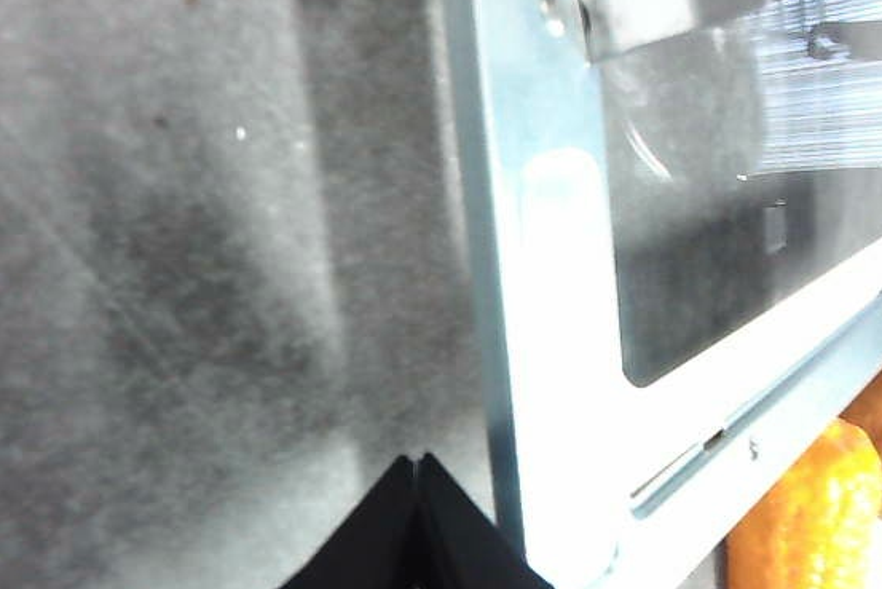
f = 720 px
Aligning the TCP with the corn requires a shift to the right.
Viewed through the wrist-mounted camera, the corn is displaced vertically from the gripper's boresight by 8.9 centimetres down.
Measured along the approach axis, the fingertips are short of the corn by 9.1 centimetres.
